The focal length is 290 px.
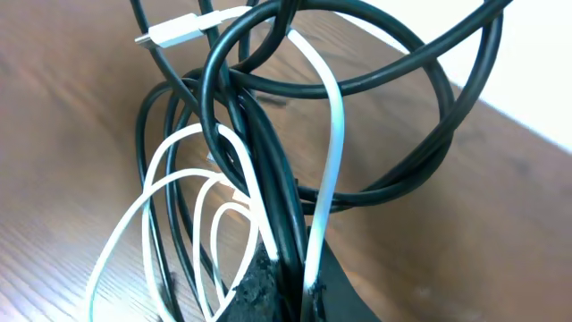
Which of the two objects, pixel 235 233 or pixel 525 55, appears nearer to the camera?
pixel 235 233

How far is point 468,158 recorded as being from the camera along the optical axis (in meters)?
0.399

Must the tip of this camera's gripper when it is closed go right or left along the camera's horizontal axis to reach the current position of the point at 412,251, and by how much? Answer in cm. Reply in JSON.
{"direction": "right", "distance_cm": 15.2}

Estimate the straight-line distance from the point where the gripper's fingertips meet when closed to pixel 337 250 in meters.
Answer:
0.249

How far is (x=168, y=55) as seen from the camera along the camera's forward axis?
1.245ft

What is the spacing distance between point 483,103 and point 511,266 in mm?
235

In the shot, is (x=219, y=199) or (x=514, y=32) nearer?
(x=219, y=199)

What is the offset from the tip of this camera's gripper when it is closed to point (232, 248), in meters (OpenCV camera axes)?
(-0.054, 0.060, 0.215)

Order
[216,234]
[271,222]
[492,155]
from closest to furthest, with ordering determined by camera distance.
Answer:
[271,222] → [216,234] → [492,155]

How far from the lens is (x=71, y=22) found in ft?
1.224

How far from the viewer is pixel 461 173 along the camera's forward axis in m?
0.388

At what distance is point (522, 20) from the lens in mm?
335

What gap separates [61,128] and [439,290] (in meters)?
0.467

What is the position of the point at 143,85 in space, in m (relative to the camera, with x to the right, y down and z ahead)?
(-0.174, -0.092, 0.358)

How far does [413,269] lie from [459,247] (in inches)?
2.79

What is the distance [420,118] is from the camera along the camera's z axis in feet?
1.343

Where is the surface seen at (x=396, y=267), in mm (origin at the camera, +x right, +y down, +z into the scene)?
(129, 124, 330)

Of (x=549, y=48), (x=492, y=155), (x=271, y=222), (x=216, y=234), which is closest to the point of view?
(x=271, y=222)

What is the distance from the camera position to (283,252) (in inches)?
3.02

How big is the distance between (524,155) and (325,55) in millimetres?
323

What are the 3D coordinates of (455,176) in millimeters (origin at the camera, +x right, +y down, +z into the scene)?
(230, 23, 385)

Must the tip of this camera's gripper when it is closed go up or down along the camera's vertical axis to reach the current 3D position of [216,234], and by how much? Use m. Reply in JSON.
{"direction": "down", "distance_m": 0.045}

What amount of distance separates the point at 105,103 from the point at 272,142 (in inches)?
13.15

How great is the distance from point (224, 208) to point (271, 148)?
244mm

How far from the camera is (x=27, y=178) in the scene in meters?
0.301

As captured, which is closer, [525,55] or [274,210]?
[274,210]

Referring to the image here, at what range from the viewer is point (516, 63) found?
375 millimetres
